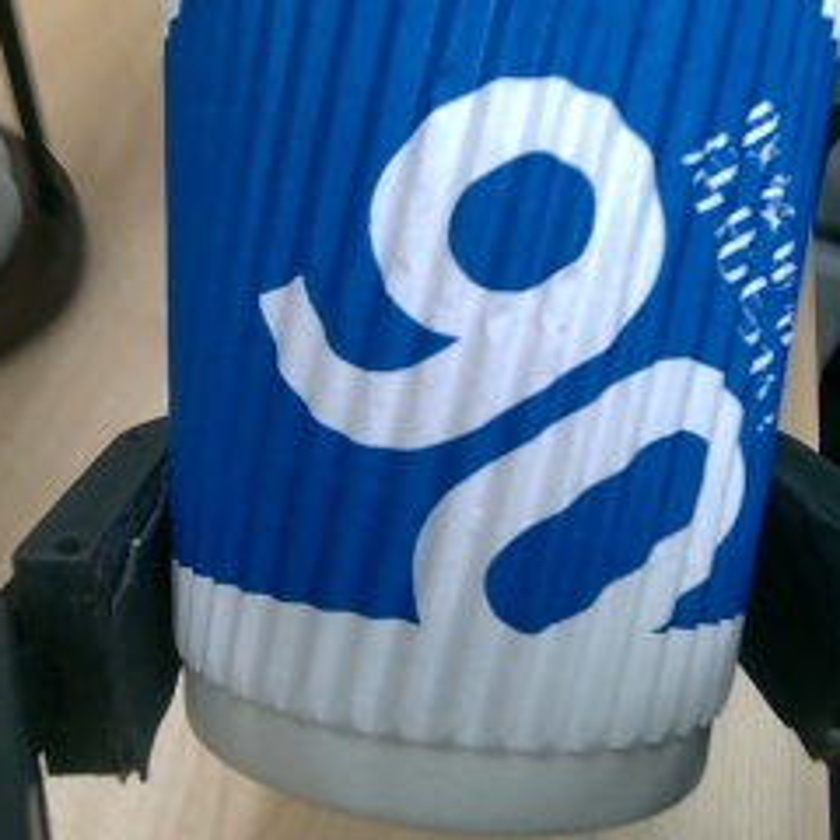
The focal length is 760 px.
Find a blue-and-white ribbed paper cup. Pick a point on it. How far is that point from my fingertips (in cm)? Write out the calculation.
Where the fingertips would meet: pixel (429, 470), depth ≈ 11.4 cm
Blue-and-white ribbed paper cup: pixel (495, 183), depth ≈ 5.3 cm
Forward = object depth - fingertip depth = 5.3 - 11.4 = -6.1 cm
Right of the fingertips ≈ -0.1 cm
Down from the fingertips ≈ -2.4 cm
Distance = √(forward² + right² + down²) = √((-6.1)² + (-0.1)² + (-2.4)²) = 6.6 cm
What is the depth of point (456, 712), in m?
0.060
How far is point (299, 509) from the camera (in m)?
0.062
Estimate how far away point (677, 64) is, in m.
0.052
